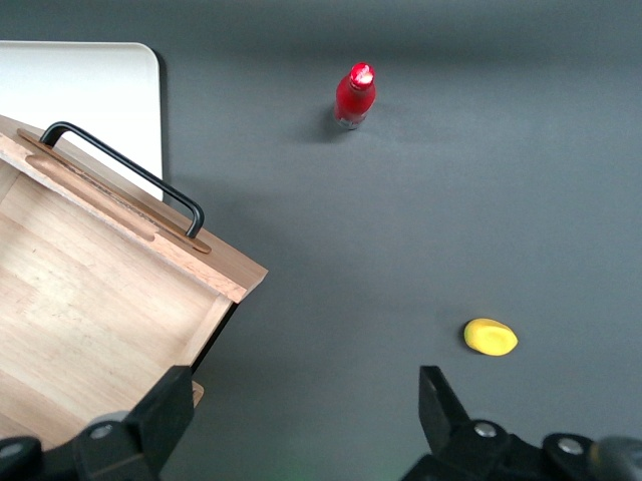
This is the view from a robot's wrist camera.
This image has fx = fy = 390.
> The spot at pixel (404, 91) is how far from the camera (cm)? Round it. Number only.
62
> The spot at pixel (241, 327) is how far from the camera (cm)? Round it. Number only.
64
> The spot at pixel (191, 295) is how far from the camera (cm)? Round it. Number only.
43
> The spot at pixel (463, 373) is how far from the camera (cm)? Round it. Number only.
66
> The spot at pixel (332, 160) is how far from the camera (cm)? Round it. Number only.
62
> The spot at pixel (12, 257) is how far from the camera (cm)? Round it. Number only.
42
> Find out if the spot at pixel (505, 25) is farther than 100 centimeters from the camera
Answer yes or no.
no
